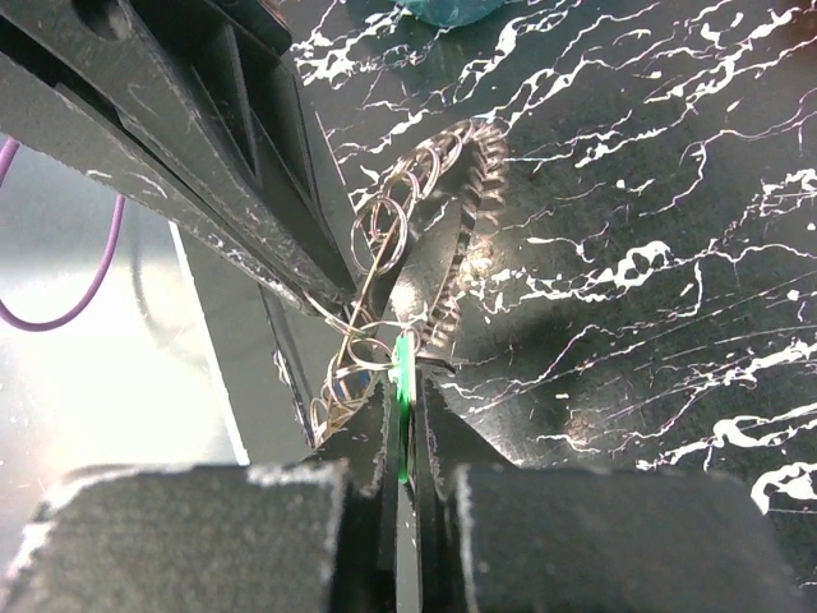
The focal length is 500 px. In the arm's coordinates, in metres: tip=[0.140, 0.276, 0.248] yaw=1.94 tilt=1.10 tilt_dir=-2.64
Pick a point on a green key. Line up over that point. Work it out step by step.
Green key: pixel (404, 383)
Spot straight below the gripper: (493, 402)
Error right in the image ≈ 0.008 m (as if seen from straight overhead; perspective puts the point's pixel left of the landing spot)
Error up in the image ≈ -0.004 m
Image right, in the arm's axes = (cos(yaw), sin(yaw)) = (cos(1.94), sin(1.94)) = (-0.361, 0.933)
Image up, in the arm's axes = (-sin(yaw), cos(yaw)) = (-0.933, -0.361)
Move = error right * image right + error up * image up = 0.008 * (-0.361, 0.933) + (-0.004) * (-0.933, -0.361) = (0.001, 0.009) m
Target = tip + move = (0.140, 0.276) + (0.001, 0.009) = (0.141, 0.285) m
Length of the move = sqrt(0.001^2 + 0.009^2) = 0.009 m
Already lined up (within 0.02 m)? 0.009 < 0.02, so yes
